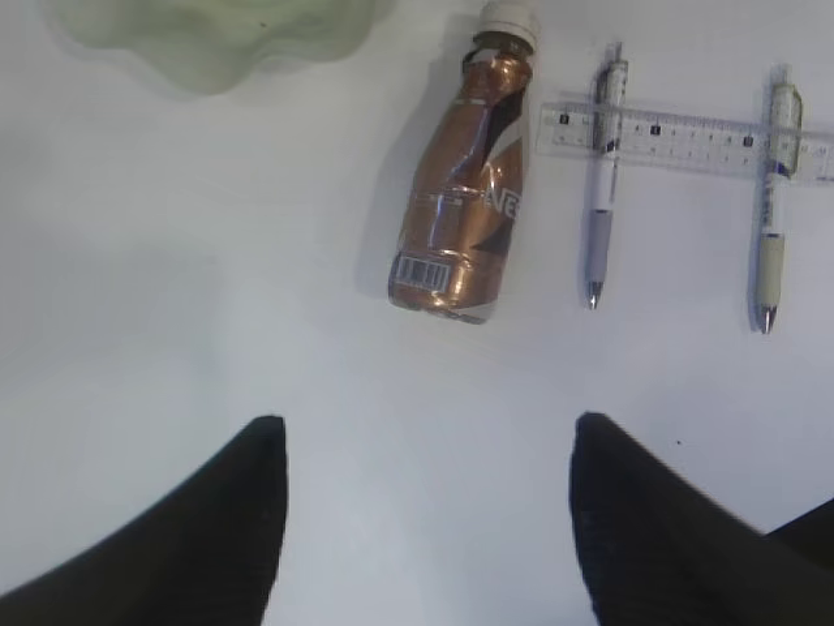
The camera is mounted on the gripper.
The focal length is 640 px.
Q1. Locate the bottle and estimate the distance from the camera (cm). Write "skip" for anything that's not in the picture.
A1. column 461, row 210, 31.2 centimetres

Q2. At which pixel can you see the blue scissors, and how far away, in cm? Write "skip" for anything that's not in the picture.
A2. skip

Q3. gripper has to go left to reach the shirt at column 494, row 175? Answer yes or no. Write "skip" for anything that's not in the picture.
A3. skip

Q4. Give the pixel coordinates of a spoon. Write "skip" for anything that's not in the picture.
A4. skip

